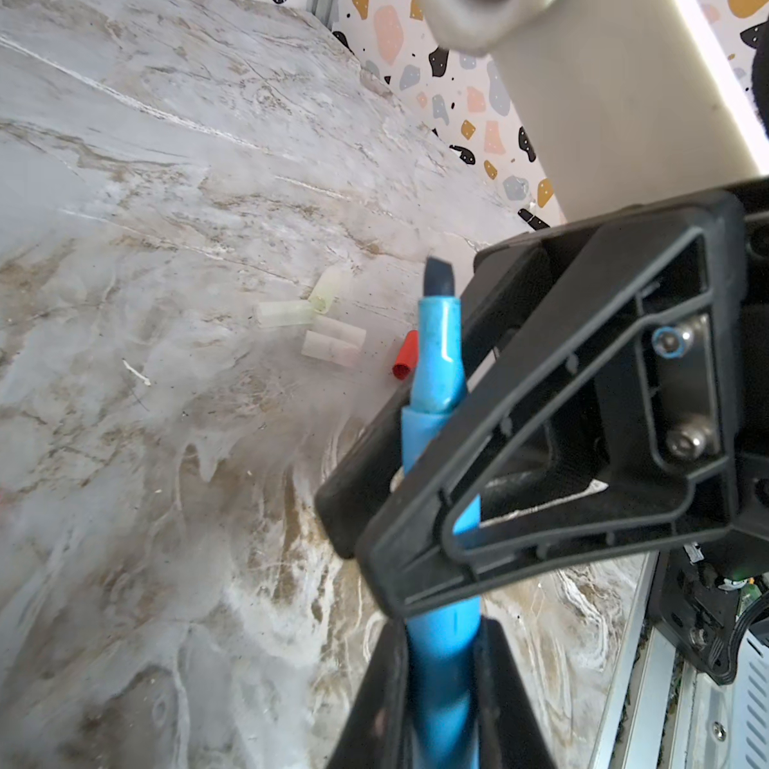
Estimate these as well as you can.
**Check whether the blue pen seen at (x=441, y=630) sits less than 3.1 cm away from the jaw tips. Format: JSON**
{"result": true}

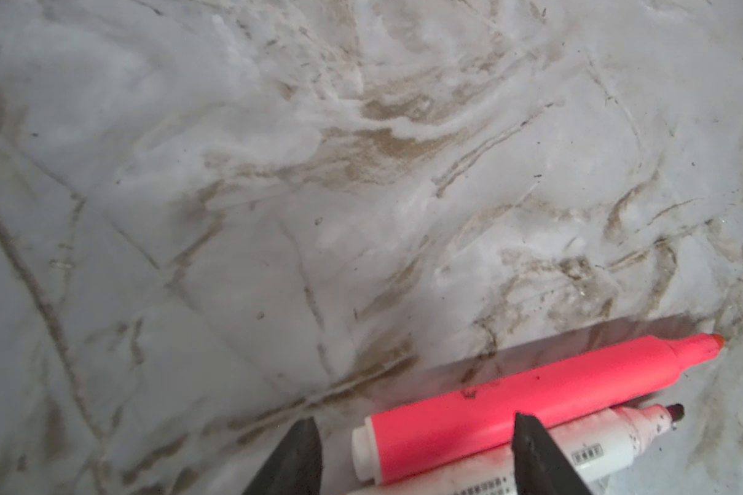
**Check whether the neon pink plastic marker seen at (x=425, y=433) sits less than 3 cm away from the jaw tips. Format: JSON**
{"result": true}

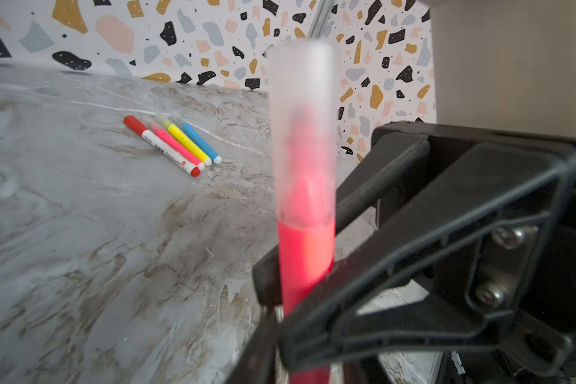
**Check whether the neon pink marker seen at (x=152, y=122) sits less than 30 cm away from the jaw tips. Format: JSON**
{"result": false}

